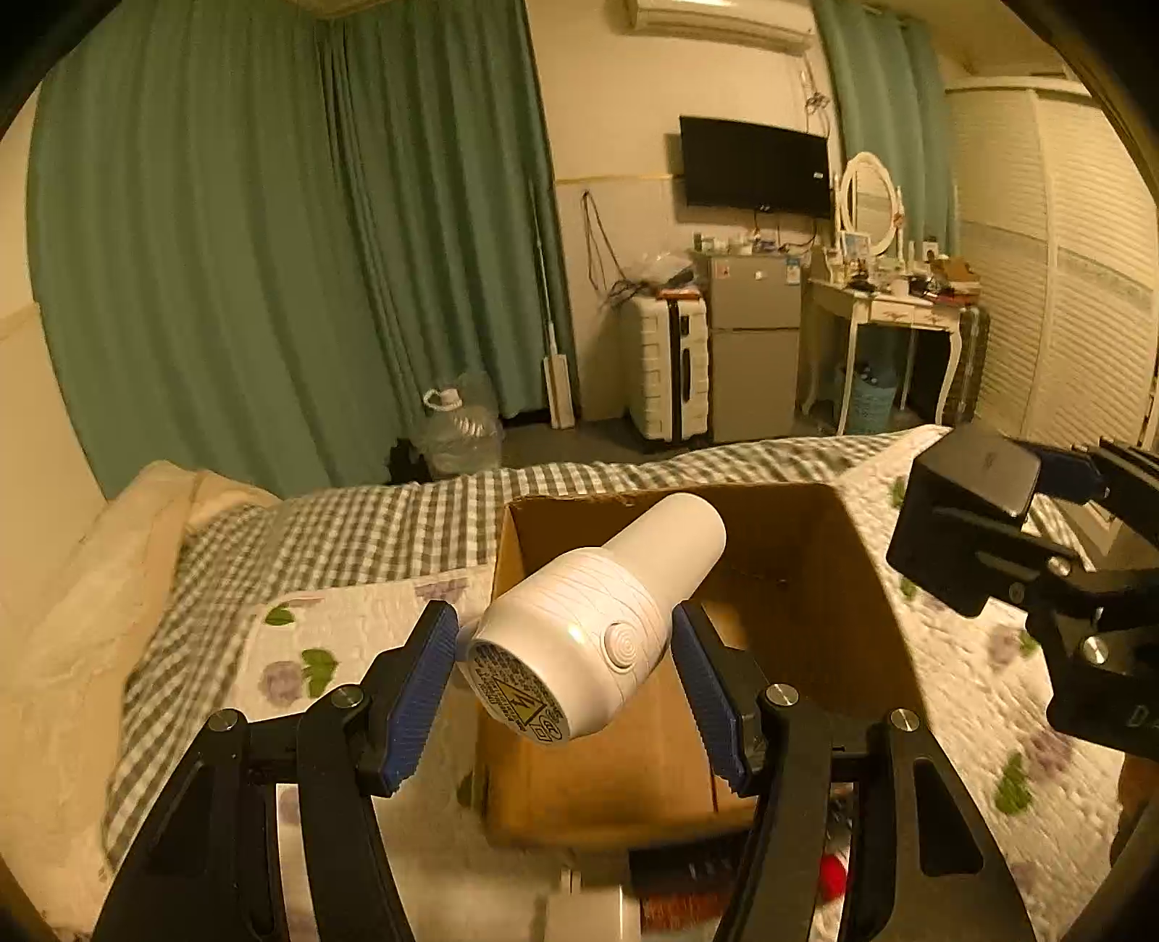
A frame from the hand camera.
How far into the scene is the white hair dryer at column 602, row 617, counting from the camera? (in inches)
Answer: about 3.7 inches
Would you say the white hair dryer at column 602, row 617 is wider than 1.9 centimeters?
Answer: yep
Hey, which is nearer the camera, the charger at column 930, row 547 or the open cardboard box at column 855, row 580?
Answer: the charger
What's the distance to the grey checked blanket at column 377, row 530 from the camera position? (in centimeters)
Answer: about 43.1 centimeters
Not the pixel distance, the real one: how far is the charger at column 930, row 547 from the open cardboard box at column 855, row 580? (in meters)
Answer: about 0.167 meters
